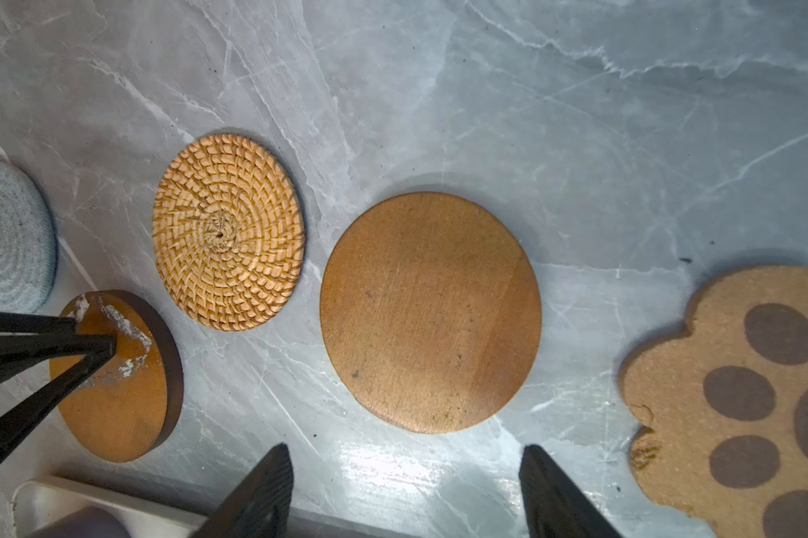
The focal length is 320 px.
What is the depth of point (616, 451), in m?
0.15
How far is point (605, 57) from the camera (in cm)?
13.7
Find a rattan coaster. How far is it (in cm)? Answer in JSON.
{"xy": [228, 224], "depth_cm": 18.7}
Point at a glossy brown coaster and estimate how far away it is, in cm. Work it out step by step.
Position in the image: (429, 296)
Endpoints: (430, 192), (430, 432)
Span in pixels = 432 - 192 = 240 px
True span ≈ 10.9 cm
Distance from the camera = focal length · true span / span in pixels = 320 · 10.9 / 240 = 14.5 cm
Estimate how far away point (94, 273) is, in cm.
22.6
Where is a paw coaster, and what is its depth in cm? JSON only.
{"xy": [755, 397], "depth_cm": 12.8}
